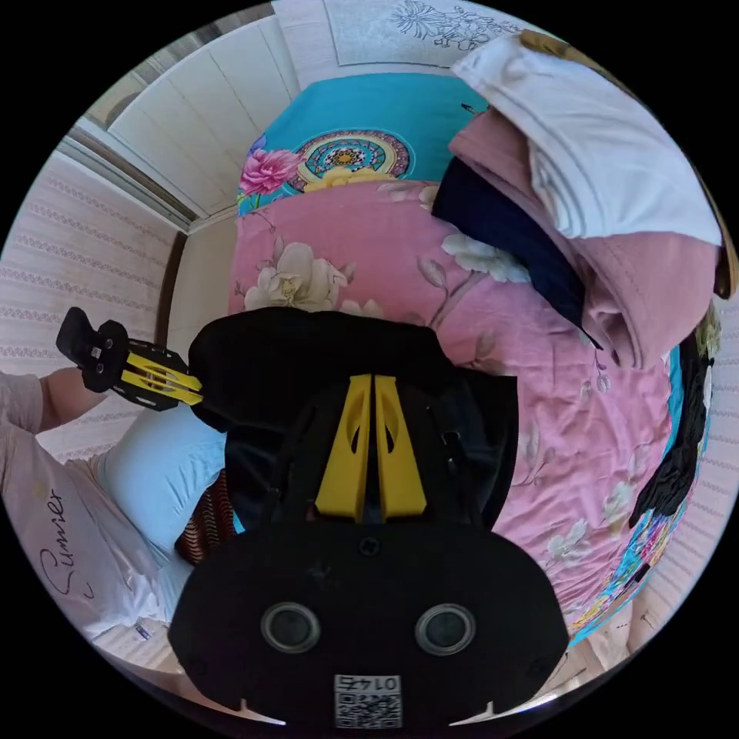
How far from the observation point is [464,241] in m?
0.19

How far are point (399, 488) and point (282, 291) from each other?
0.22 metres

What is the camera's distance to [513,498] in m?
0.19

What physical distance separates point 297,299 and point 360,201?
139 millimetres

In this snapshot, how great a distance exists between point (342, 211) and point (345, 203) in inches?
0.52

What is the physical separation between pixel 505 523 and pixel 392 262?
0.32 m

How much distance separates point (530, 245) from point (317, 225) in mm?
215

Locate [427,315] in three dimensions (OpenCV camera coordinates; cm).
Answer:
(5.7, -5.8, 19.2)

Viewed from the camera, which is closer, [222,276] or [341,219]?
[341,219]

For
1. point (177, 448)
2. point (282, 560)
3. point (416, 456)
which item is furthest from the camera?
point (177, 448)

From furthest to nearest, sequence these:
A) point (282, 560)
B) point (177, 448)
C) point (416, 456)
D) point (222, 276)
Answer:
point (222, 276) → point (177, 448) → point (416, 456) → point (282, 560)

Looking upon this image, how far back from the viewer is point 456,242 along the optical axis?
189 mm

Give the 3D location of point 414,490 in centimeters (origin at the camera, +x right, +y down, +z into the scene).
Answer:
(1.6, 3.6, 6.3)

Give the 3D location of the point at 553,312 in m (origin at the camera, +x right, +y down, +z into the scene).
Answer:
(0.214, -0.074, 0.186)

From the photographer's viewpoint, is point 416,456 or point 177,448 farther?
point 177,448

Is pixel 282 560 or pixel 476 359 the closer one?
pixel 282 560

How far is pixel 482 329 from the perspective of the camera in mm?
190

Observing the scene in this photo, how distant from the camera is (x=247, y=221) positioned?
223 mm

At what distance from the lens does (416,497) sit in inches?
2.41

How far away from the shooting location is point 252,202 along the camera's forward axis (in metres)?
0.23

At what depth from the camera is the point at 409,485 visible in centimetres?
6.5

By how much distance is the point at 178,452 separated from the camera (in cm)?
24.1

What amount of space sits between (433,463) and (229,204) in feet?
4.51
